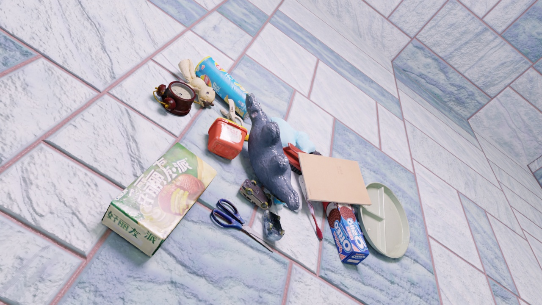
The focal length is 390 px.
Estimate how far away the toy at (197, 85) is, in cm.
110.4
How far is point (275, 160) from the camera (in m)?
0.953
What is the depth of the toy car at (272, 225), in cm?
90.8
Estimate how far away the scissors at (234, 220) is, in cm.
86.2
